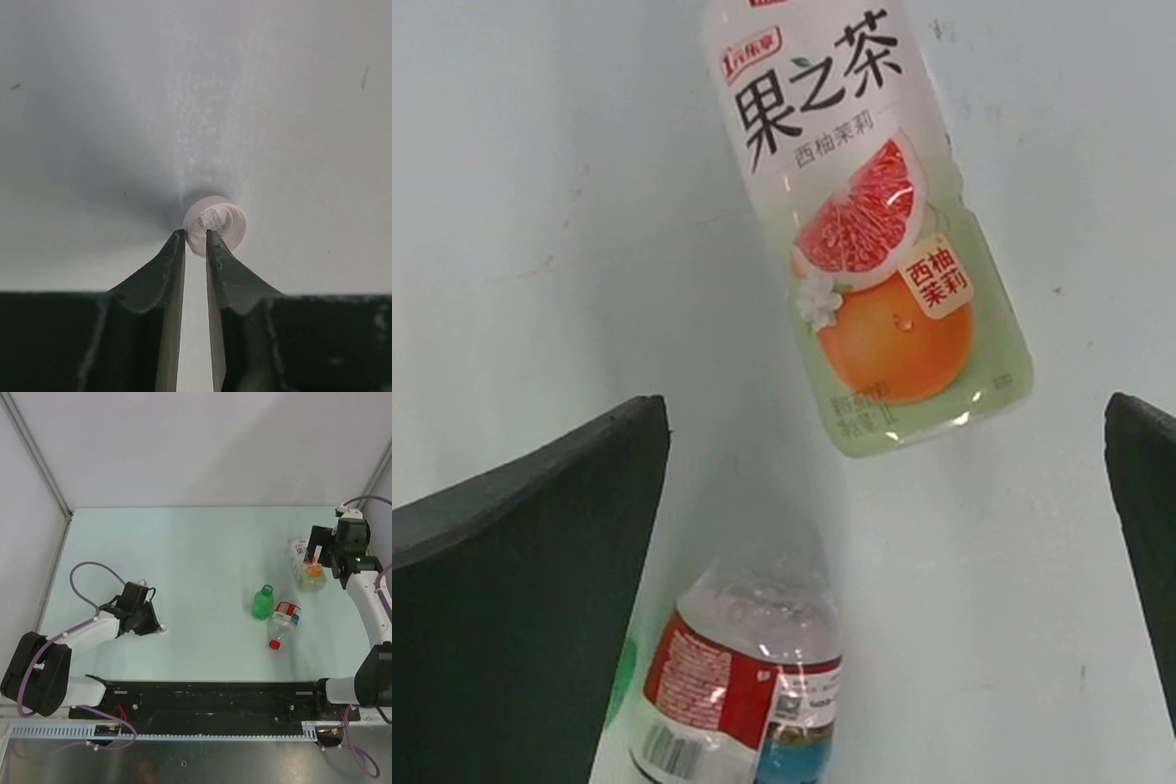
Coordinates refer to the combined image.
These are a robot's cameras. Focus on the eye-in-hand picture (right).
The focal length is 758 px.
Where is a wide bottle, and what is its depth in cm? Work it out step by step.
Pixel: (863, 186)
Edges: (749, 192), (943, 122)
Span in the image = √((943 - 749)² + (192 - 122)²) = 206 px
True span ≈ 7.2 cm
Distance from the camera = focal length × true span / span in the image = 758 × 7.2 / 206 = 26.5 cm
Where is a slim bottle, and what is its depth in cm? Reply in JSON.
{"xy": [736, 668], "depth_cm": 28.0}
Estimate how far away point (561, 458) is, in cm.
10.8
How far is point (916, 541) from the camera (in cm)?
32.9
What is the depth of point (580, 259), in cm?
34.3
